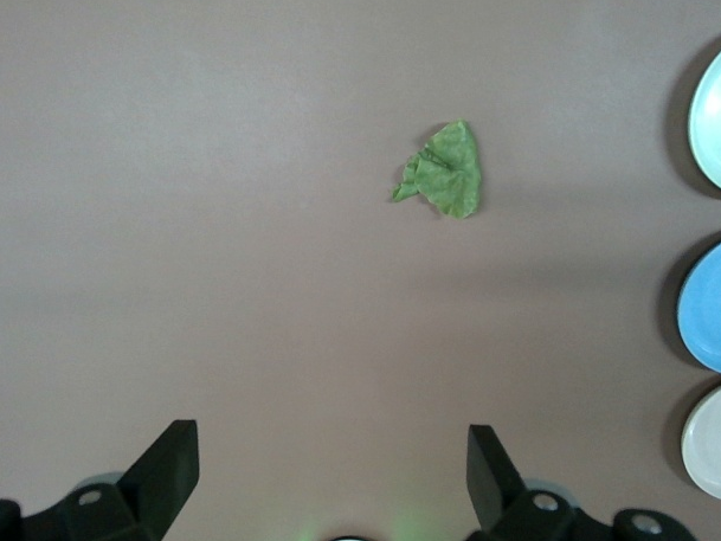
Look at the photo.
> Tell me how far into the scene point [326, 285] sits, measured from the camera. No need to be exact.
60cm
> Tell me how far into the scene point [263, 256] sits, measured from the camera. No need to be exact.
60cm
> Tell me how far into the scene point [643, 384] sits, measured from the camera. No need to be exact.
62cm
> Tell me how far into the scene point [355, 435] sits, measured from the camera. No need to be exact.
66cm
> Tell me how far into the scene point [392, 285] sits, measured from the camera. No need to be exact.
60cm
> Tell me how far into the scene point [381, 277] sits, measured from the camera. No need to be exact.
60cm
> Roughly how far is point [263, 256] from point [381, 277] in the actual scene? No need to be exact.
16cm
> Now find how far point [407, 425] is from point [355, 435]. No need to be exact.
8cm
